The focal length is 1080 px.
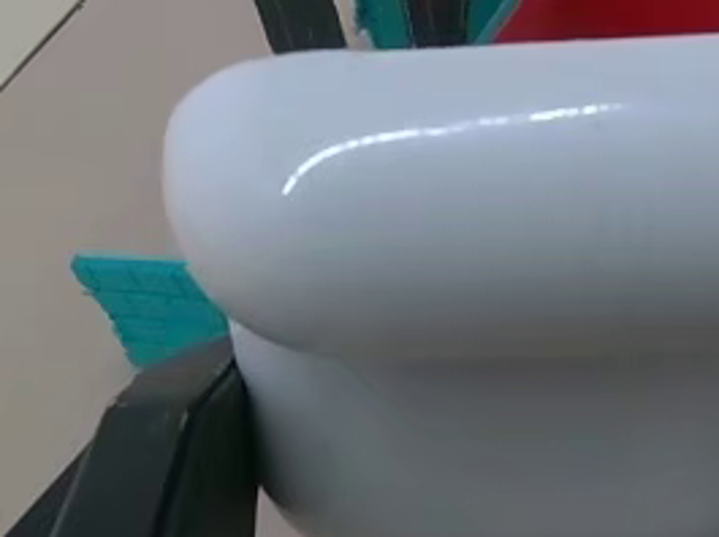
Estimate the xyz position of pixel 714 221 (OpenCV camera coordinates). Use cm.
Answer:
(2.2, -0.3, 6.6)

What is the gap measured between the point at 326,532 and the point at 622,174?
43 millimetres

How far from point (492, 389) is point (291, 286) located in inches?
0.83

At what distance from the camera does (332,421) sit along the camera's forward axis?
8.6 centimetres

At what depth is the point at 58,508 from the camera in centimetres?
7.3

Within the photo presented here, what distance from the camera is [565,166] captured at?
0.220 feet

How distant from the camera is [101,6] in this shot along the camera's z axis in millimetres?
507

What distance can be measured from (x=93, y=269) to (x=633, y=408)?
7.44 inches

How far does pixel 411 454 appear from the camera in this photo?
0.086 metres

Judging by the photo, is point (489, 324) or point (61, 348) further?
point (61, 348)

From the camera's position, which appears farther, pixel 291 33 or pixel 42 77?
pixel 42 77

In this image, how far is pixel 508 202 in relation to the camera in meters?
0.067

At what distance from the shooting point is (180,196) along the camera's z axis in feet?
0.239

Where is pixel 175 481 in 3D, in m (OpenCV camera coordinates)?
(-0.013, 0.015, 0.074)

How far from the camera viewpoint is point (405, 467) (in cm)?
8.7

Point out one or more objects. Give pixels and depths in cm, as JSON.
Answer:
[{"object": "case", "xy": [552, 310], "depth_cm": 7.0}]
